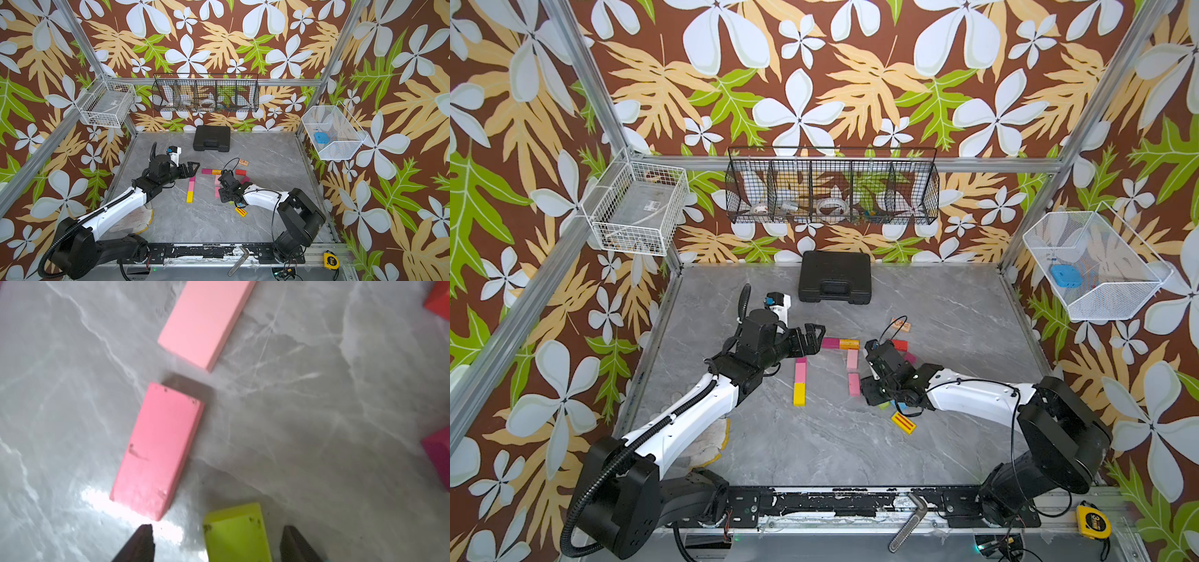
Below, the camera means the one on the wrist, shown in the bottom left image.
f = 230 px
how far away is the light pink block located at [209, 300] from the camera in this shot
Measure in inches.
4.5in.

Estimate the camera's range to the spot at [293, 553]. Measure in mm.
86mm.

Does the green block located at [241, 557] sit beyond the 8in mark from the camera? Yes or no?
No.

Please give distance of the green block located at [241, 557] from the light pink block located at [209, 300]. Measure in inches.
4.7in.

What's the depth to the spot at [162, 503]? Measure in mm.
116mm.

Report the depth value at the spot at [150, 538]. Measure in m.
0.094m.

